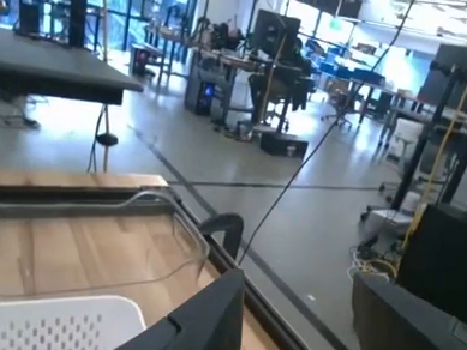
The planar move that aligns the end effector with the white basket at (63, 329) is 0.19 m left and 0.15 m down.
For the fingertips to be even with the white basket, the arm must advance 0.19 m.
